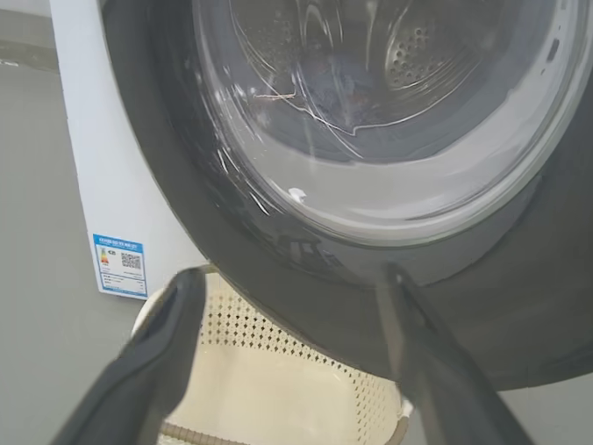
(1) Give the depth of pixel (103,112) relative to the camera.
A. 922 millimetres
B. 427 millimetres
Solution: B
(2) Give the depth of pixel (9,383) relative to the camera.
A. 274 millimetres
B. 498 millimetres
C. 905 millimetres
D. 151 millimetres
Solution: B
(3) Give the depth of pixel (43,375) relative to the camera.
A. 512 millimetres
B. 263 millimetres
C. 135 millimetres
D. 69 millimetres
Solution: A
